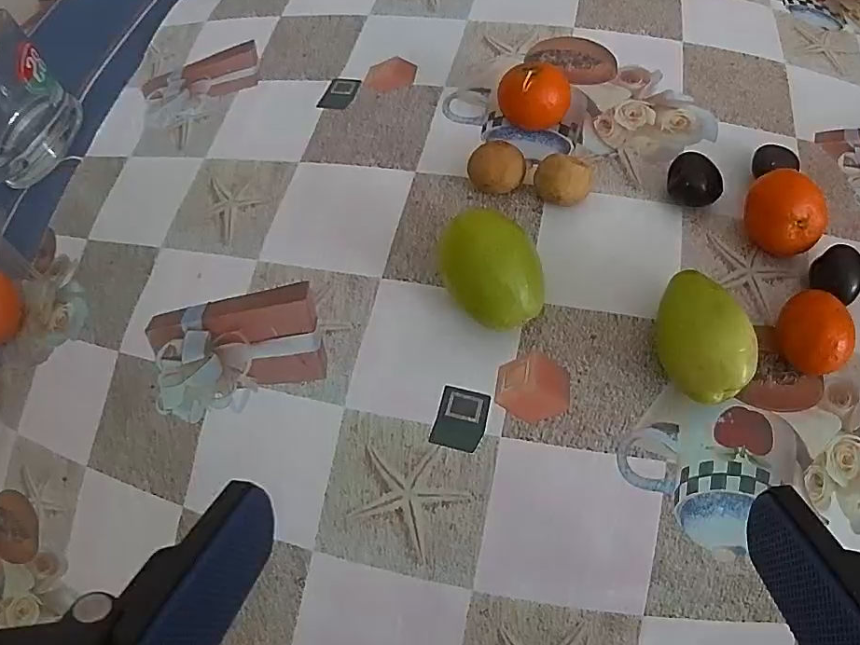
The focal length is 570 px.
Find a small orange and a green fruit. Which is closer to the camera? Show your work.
Small orange: at (534, 92), depth ≈ 26.0 cm
Green fruit: at (705, 336), depth ≈ 20.2 cm
Compare the depths: 20.2 < 26.0
Closer: green fruit
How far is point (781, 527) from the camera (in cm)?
9.7
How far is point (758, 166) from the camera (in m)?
0.25
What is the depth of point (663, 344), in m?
0.21
